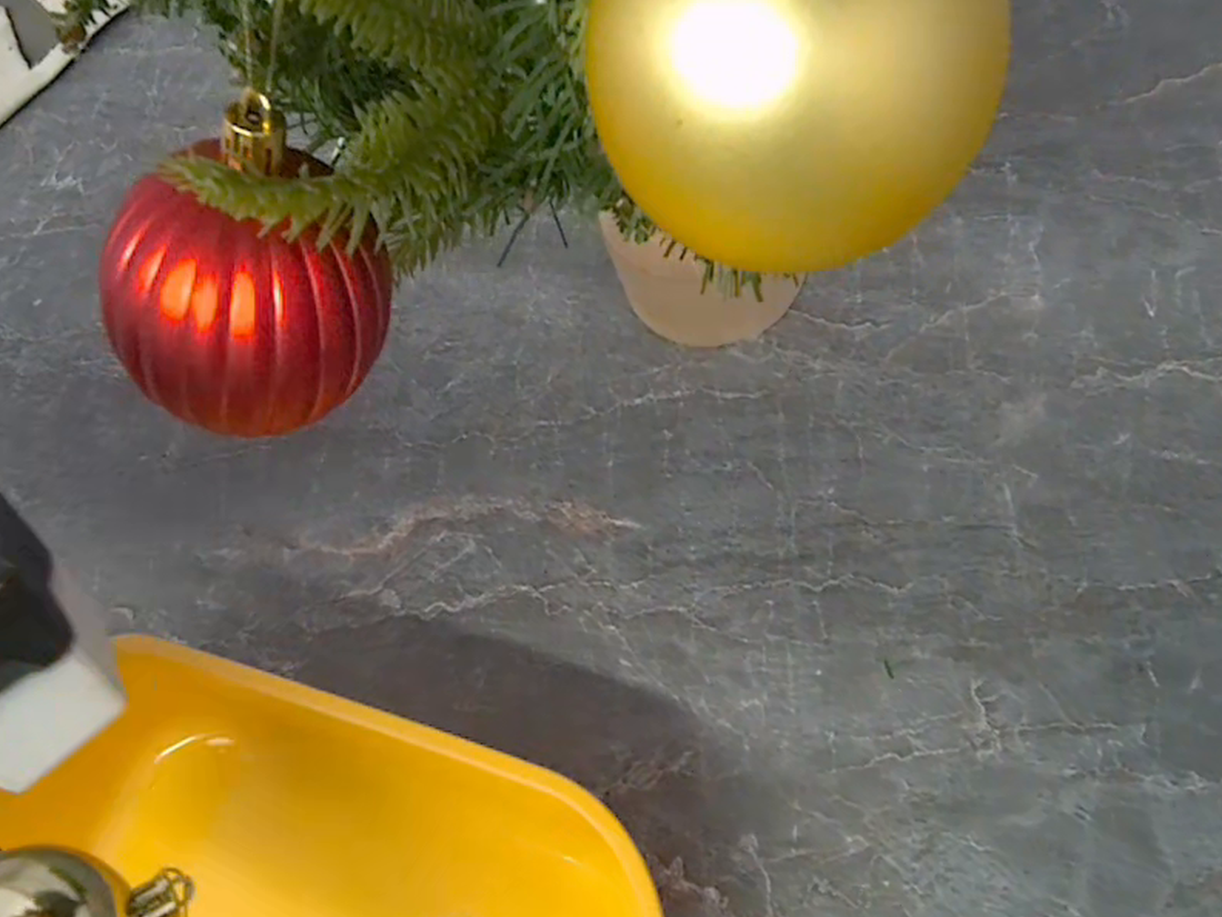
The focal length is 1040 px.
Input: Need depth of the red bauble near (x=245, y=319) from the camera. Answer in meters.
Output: approx. 0.195 m
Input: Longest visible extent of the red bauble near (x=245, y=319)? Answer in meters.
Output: approx. 0.054 m
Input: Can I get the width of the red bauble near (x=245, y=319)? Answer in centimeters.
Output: approx. 3.9 cm
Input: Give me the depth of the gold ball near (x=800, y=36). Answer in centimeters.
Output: approx. 12.5 cm
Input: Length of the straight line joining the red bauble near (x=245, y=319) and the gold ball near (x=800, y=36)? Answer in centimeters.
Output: approx. 11.5 cm
